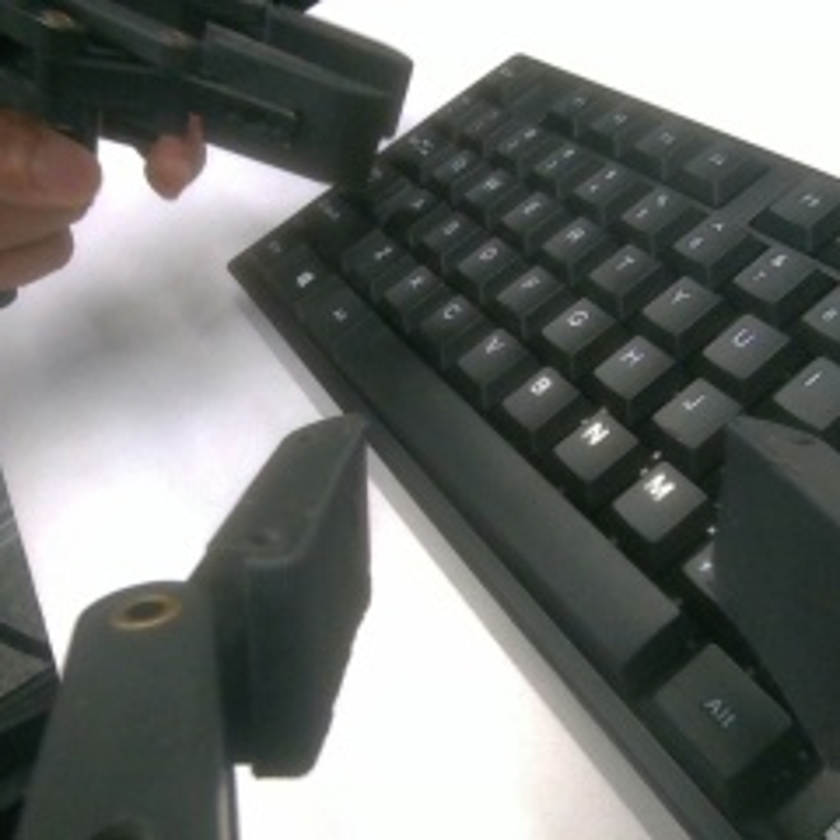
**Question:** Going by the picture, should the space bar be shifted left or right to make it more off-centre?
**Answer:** right

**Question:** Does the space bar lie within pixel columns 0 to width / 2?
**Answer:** no

